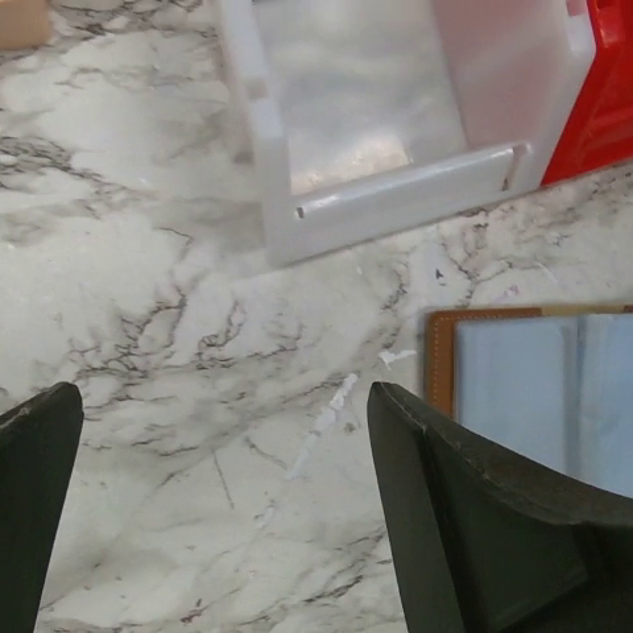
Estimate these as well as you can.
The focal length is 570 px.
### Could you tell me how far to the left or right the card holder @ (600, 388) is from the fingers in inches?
6.9 right

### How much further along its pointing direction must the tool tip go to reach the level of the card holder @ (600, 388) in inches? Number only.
2.7

